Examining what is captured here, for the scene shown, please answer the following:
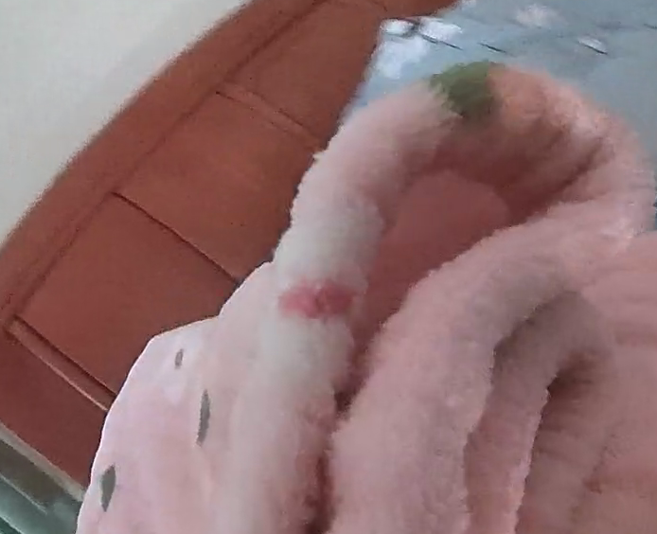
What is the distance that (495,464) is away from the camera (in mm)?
69

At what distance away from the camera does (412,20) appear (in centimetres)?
96.2

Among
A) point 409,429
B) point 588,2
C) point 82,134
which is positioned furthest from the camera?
point 82,134

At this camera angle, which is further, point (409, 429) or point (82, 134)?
point (82, 134)

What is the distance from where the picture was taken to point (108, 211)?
94.2 centimetres

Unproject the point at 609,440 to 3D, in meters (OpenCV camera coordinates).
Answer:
(0.044, 0.025, 0.081)

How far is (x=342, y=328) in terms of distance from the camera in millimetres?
75

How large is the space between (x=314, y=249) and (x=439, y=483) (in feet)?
0.11

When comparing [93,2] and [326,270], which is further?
[93,2]

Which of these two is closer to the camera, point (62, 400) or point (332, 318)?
point (332, 318)

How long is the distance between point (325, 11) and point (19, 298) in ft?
2.57

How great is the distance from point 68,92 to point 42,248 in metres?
0.39

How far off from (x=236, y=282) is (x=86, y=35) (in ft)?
2.29

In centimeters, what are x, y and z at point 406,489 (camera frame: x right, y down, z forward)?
(0.8, 2.4, 6.0)

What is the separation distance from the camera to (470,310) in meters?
0.07

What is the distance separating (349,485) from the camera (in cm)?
6.4

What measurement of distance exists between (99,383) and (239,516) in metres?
0.88

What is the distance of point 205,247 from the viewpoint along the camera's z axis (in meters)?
0.95

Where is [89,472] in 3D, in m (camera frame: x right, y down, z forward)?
(-0.386, 0.298, 0.828)

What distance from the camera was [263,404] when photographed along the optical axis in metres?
0.07

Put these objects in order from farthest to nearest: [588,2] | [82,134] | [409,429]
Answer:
[82,134] > [588,2] > [409,429]

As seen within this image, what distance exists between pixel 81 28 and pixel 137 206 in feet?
1.72

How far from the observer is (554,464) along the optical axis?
7.8cm
